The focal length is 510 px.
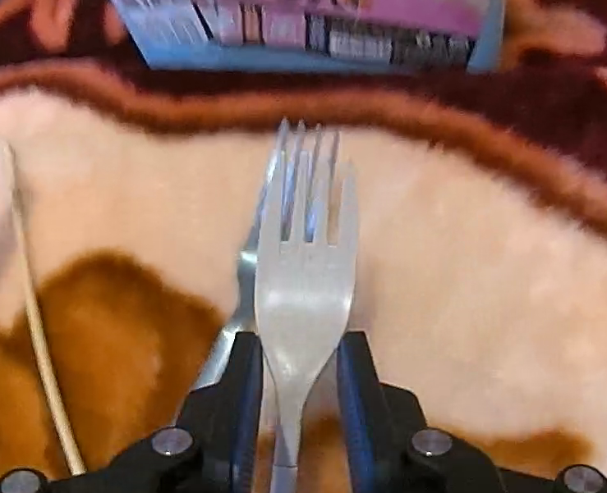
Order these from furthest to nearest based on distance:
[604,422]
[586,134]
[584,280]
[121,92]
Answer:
[121,92], [586,134], [584,280], [604,422]

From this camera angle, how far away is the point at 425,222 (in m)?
0.168

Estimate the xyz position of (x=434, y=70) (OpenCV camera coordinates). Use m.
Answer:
(0.057, -0.076, 0.204)

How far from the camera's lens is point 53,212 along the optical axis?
21.0 centimetres

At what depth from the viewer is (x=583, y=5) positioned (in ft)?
0.681

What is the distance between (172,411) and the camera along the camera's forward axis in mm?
156

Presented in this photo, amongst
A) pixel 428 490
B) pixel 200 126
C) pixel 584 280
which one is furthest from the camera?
pixel 200 126

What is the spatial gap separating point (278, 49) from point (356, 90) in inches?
1.61

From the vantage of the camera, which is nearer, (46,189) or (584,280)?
(584,280)

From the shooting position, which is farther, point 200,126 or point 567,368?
point 200,126

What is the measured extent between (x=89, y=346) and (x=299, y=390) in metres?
0.097

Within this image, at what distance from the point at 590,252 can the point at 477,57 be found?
0.321 feet

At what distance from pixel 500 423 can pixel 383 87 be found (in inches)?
5.49

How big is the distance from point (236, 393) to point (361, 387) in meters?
0.024

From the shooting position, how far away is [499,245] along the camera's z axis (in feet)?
0.519

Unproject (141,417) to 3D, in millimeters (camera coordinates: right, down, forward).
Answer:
(-54, 58, 157)

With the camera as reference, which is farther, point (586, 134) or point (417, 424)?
point (586, 134)

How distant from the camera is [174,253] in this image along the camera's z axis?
0.607 ft

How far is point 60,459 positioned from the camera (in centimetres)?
15.5

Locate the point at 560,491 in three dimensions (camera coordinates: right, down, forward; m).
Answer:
(0.039, 0.038, 0.064)

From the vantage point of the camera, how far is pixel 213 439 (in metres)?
0.079

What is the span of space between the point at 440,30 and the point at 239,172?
10.0 centimetres

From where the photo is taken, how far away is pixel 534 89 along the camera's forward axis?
0.184 meters
